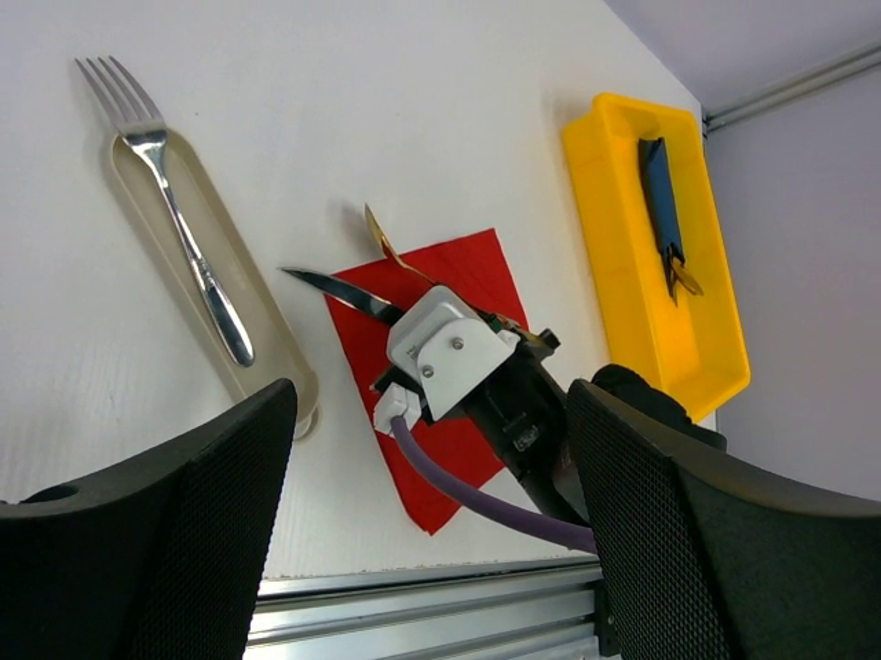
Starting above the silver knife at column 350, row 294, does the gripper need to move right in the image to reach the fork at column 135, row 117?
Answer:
no
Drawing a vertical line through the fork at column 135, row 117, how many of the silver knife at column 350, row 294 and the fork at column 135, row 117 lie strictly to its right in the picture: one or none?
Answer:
one
